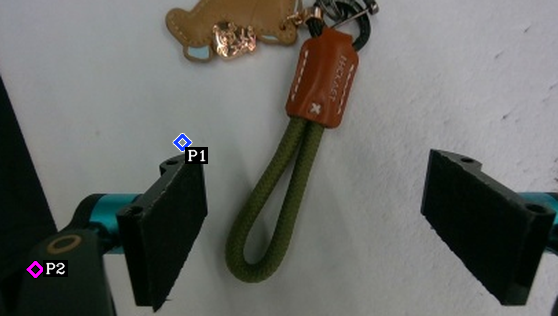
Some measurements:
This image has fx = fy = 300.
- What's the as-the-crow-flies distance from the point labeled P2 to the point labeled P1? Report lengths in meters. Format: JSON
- {"estimate_m": 0.080}
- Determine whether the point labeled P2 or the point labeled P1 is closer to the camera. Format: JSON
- {"estimate": "point labeled P2"}
